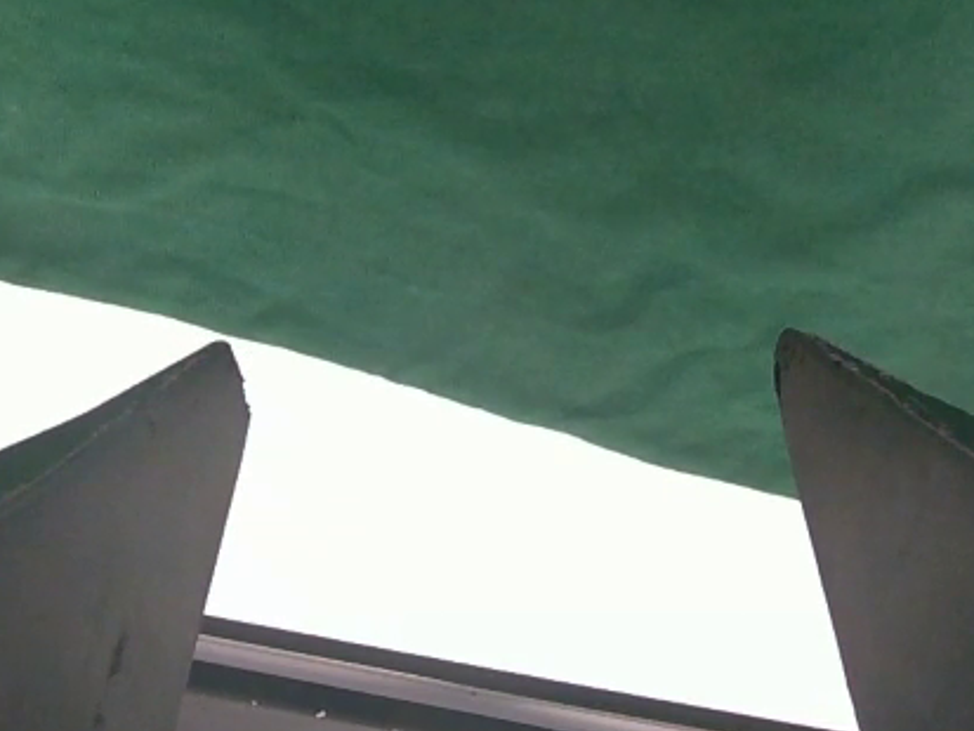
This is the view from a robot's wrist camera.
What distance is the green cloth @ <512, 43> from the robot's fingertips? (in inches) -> 2.4 in
